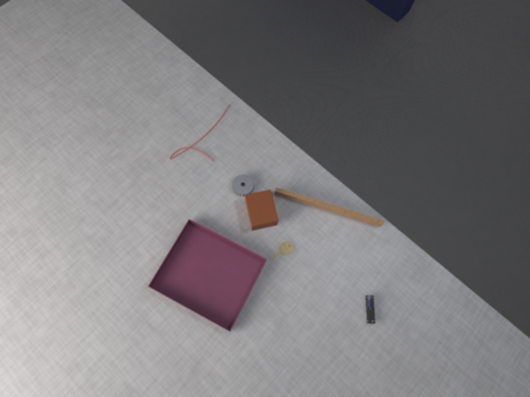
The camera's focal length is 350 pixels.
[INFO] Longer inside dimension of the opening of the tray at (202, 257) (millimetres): 169
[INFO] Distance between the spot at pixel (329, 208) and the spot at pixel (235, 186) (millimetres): 194
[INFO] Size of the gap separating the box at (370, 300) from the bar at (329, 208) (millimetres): 137
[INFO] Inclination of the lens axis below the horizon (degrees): 71
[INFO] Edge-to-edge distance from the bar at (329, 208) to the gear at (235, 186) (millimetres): 43
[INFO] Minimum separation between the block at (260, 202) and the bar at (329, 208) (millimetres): 9
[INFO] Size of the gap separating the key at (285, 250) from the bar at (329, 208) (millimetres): 85
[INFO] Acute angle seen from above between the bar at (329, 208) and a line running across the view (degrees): 17
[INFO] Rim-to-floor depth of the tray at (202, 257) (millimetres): 18
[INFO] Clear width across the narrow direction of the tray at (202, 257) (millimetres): 142
